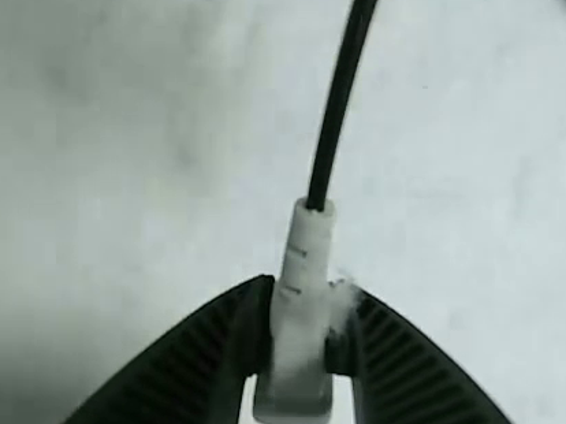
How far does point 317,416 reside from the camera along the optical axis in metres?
0.125

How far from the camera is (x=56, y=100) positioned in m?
0.182

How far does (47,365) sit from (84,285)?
0.095 ft

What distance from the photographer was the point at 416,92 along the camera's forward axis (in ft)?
0.587

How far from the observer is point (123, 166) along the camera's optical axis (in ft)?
0.608

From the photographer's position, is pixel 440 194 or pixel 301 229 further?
pixel 440 194

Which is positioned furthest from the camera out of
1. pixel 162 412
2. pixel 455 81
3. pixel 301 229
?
pixel 455 81

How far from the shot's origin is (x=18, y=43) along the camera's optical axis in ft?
0.590

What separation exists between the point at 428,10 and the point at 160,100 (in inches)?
3.19

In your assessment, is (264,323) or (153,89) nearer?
(264,323)

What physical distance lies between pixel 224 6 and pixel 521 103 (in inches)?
3.56

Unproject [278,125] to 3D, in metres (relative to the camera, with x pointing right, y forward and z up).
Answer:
(-0.001, 0.182, 0.025)

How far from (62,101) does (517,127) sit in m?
0.133

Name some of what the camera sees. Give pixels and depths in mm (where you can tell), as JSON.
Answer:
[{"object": "cord", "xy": [353, 55]}, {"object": "white plug", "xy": [295, 350], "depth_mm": 124}]

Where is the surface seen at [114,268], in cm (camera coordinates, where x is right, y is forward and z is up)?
(-5.1, 19.1, -1.7)

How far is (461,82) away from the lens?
17.8 cm

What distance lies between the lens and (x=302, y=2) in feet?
0.575

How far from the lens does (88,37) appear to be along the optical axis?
0.587ft
